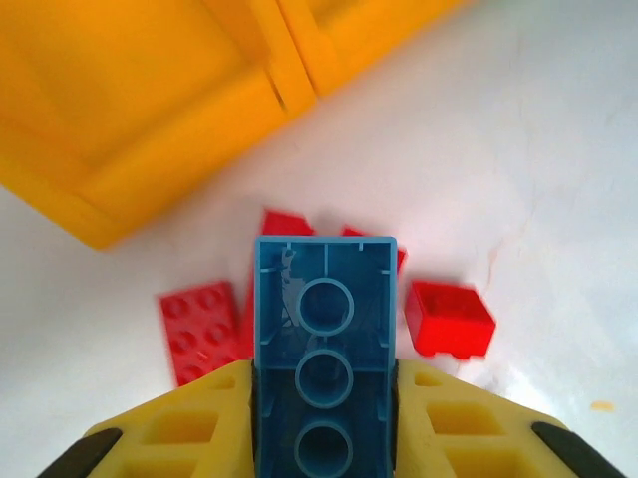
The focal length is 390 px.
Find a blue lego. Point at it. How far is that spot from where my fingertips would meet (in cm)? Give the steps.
Where the fingertips would meet: pixel (326, 384), depth ≈ 9.4 cm
Blue lego: pixel (324, 289), depth ≈ 8.9 cm
Ahead = object depth - fingertip depth = 8.9 - 9.4 = -0.5 cm
Right of the fingertips ≈ 0.0 cm
Down from the fingertips ≈ -2.3 cm
Total distance = sqrt(ahead^2 + right^2 + down^2) = sqrt((-0.5)^2 + 0.0^2 + (-2.3)^2) = 2.4 cm
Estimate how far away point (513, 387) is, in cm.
19.7
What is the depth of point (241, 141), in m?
0.18
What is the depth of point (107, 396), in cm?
19.1
